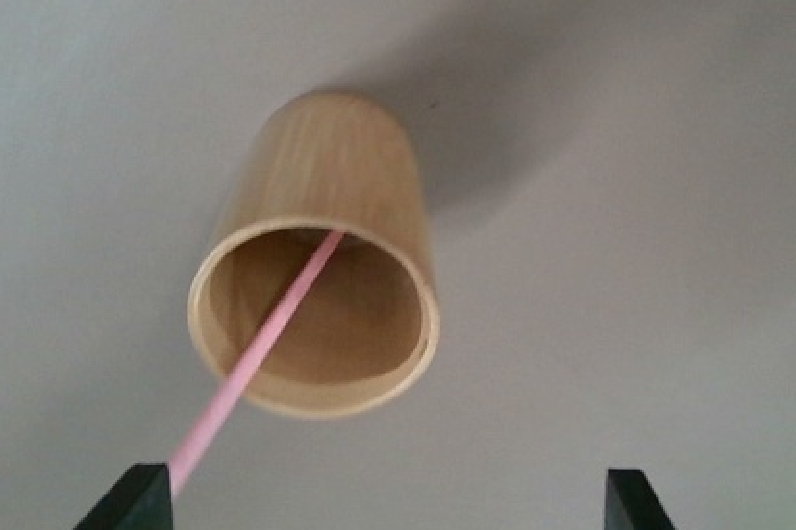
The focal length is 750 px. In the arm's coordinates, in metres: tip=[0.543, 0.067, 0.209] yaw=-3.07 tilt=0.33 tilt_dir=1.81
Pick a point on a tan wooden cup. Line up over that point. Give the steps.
Tan wooden cup: at (331, 164)
Where the gripper would land: (390, 151)
Gap right in the image ≈ -0.021 m
Gap up in the image ≈ 0.028 m
Image right, in the arm's axes = (cos(yaw), sin(yaw)) = (cos(-3.07), sin(-3.07)) = (-0.997, -0.072)
Image up, in the arm's axes = (-sin(yaw), cos(yaw)) = (0.072, -0.997)
Move = gap right * image right + gap up * image up = -0.021 * (-0.997, -0.072) + 0.028 * (0.072, -0.997) = (0.023, -0.026) m
Goal = tip + move = (0.543, 0.067) + (0.023, -0.026) = (0.566, 0.041) m
Distance to move = sqrt(0.023^2 + (-0.026)^2) = 0.035 m
Already lined up (within 0.02 m)? 0.035 >= 0.02, so no
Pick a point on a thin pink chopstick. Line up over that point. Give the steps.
Thin pink chopstick: at (195, 444)
Where the gripper would land: (390, 151)
Gap right in the image ≈ -0.065 m
Gap up in the image ≈ -0.041 m
Image right, in the arm's axes = (cos(yaw), sin(yaw)) = (cos(-3.07), sin(-3.07)) = (-0.997, -0.072)
Image up, in the arm's axes = (-sin(yaw), cos(yaw)) = (0.072, -0.997)
Move = gap right * image right + gap up * image up = -0.065 * (-0.997, -0.072) + (-0.041) * (0.072, -0.997) = (0.062, 0.046) m
Goal = tip + move = (0.543, 0.067) + (0.062, 0.046) = (0.605, 0.113) m
Distance to move = sqrt(0.062^2 + 0.046^2) = 0.077 m
Already lined up (within 0.02 m)? 0.077 >= 0.02, so no
